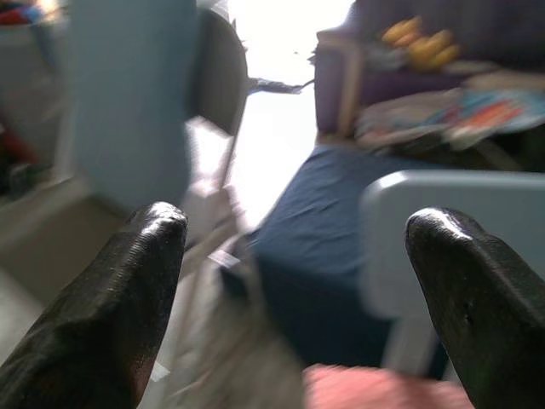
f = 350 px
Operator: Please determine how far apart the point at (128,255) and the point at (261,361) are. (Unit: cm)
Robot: 90.9 cm or so.
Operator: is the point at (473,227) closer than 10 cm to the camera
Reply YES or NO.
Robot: YES
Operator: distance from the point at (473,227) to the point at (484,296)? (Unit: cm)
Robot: roughly 1.9 cm
